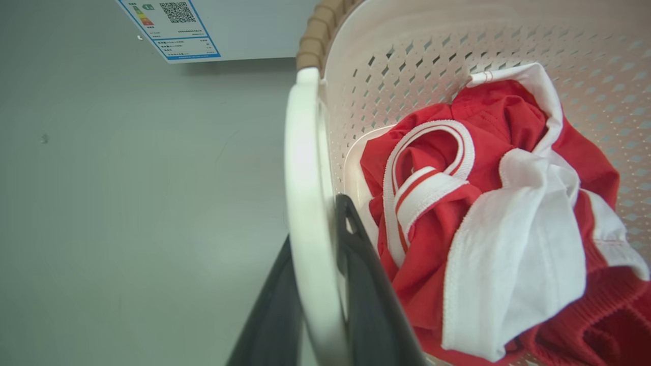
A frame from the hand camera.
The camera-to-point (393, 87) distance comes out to 172 mm.
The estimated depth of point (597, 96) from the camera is 186 mm.
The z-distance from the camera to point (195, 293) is 222 mm.
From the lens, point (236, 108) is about 255 mm away.
